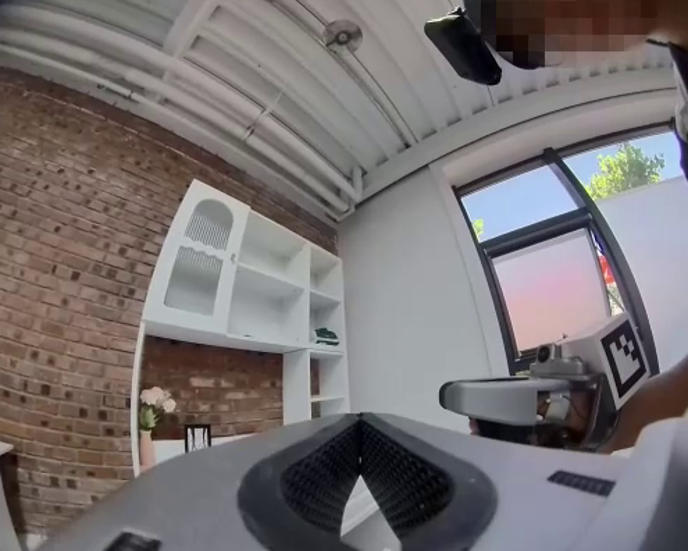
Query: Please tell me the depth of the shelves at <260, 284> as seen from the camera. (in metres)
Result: 1.08
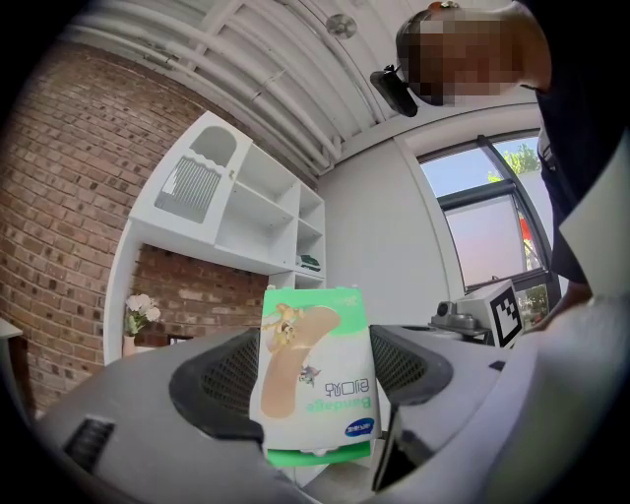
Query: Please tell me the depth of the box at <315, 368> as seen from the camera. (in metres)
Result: 0.07
